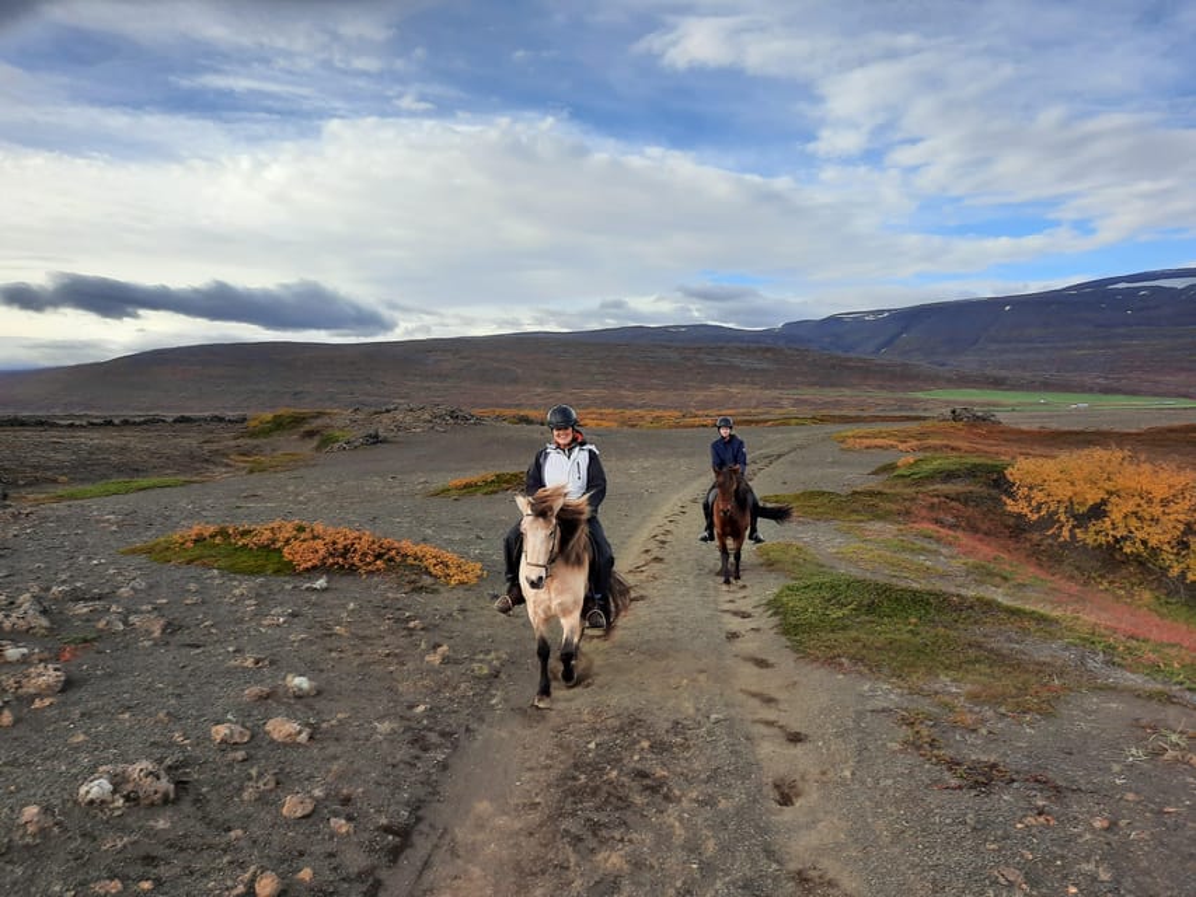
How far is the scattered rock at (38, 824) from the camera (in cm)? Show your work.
Edges: (16, 821), (55, 821)
True size ≈ 29.2 cm
Apparent size = 55 - 16 = 39 px
Focal length ≈ 640 px
Distance = focal length × true size / apparent size = 640 × 29.2 / 39 = 479.2 cm
